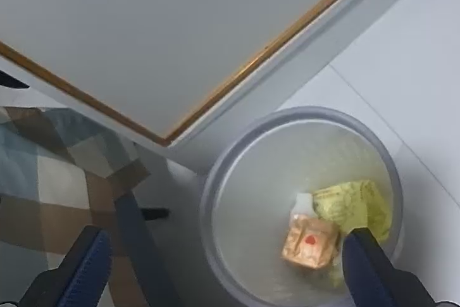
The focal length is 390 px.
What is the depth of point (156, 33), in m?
0.462
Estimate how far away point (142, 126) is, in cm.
56.4
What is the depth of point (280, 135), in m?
0.405
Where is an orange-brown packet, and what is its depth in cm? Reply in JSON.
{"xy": [307, 242], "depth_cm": 49.9}
